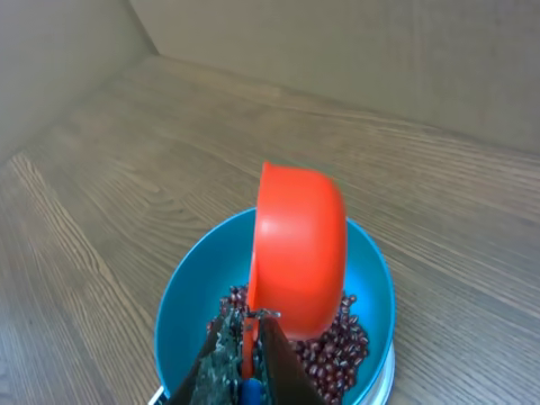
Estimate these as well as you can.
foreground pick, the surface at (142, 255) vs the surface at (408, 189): the surface at (408, 189)
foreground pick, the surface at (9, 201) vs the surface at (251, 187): the surface at (251, 187)
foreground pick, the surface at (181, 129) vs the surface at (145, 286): the surface at (145, 286)
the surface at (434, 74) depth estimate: 37.9 cm
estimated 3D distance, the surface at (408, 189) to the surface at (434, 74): 12.0 cm
